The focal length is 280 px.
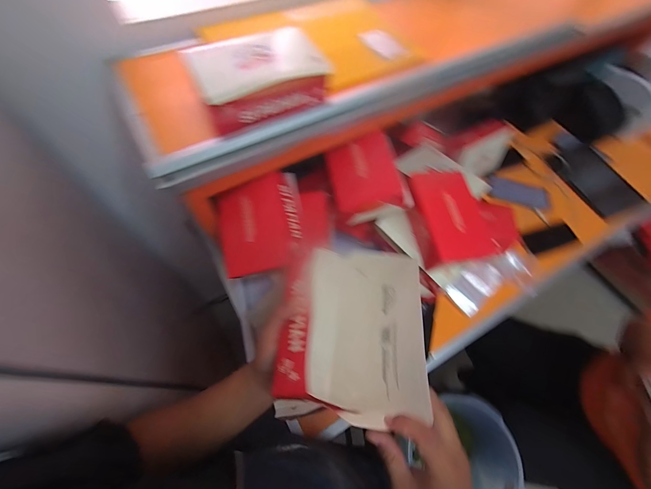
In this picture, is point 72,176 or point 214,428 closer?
point 214,428

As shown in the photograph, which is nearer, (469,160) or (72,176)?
(72,176)

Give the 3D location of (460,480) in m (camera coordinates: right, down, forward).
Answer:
(0.125, 0.218, 0.262)

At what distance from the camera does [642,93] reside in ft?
2.760

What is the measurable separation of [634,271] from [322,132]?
170.7 centimetres

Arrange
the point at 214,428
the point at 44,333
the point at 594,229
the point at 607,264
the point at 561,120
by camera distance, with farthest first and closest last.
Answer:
the point at 607,264 → the point at 561,120 → the point at 594,229 → the point at 44,333 → the point at 214,428

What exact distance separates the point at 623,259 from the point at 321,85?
1.744 meters

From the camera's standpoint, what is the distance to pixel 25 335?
60.2 cm

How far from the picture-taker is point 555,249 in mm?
719

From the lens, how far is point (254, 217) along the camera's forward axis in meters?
0.462

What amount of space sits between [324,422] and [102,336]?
662 millimetres

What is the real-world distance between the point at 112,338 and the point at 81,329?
9.3 cm

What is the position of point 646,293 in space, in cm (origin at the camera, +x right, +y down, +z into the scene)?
(146.7, 22.4, 130.1)

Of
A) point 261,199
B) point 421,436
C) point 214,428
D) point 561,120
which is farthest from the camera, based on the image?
point 561,120

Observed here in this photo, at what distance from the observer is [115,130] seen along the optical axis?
64.4cm

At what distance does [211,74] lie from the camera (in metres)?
0.374

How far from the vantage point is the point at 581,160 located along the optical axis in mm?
868

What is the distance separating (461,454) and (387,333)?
0.444 feet

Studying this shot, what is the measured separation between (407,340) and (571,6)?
4.378 feet

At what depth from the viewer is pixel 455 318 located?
0.617 m

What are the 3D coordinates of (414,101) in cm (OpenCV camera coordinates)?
(16.0, -25.8, 51.4)

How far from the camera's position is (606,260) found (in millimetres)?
1417

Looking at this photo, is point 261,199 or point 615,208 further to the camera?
point 615,208
